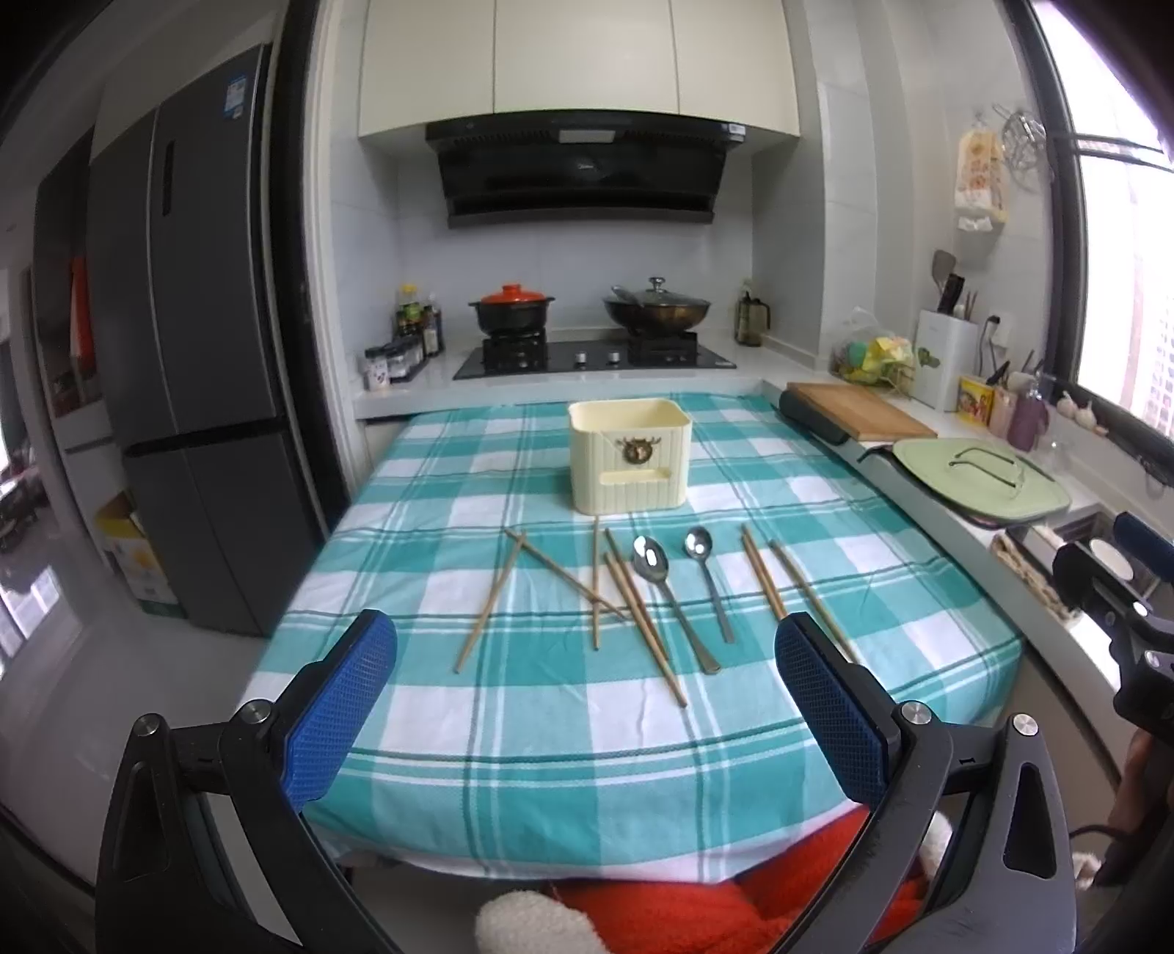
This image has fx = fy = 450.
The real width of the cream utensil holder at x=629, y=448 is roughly 15.7cm.
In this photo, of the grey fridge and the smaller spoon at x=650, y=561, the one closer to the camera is the smaller spoon.
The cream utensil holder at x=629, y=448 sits 58.1cm from the camera.
